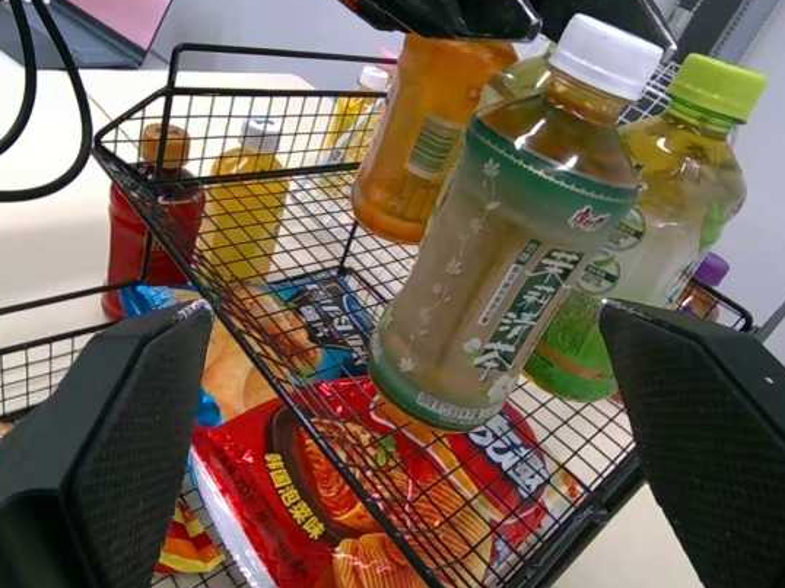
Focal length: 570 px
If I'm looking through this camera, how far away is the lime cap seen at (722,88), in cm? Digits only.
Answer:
19.8
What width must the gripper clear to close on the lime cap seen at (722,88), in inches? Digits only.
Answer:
0.6
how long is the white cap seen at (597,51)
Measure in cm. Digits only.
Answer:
2.7
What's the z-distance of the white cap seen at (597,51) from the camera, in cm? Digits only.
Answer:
15.4
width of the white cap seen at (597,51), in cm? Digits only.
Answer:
1.6
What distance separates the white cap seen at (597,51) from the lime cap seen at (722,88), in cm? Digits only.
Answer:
7.6
